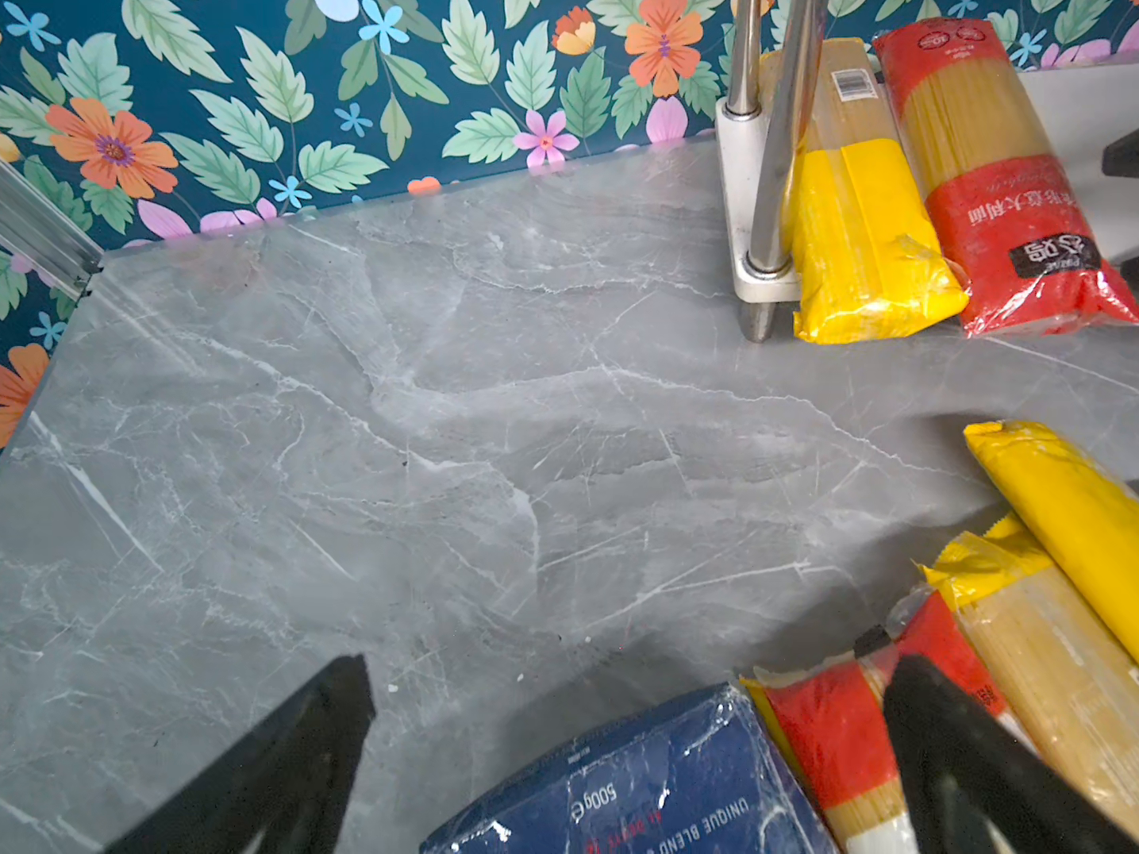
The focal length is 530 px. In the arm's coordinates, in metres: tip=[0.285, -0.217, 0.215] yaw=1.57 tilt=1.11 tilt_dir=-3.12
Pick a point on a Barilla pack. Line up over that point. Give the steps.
Barilla pack: at (642, 793)
Going straight down, the gripper lands at: (659, 745)
Offset right in the image ≈ -0.007 m
Offset up in the image ≈ -0.014 m
Image right, in the arm's axes = (cos(yaw), sin(yaw)) = (cos(1.57), sin(1.57)) = (0.001, 1.000)
Image up, in the arm's axes = (-sin(yaw), cos(yaw)) = (-1.000, 0.001)
Move = offset right × image right + offset up × image up = -0.007 × (0.001, 1.000) + (-0.014) × (-1.000, 0.001) = (0.014, -0.007) m
Target = tip + move = (0.285, -0.217) + (0.014, -0.007) = (0.299, -0.224) m
Distance to move = √(0.014² + (-0.007)²) = 0.016 m
Lined up before moving (within 0.02 m)? 0.016 < 0.02, so yes
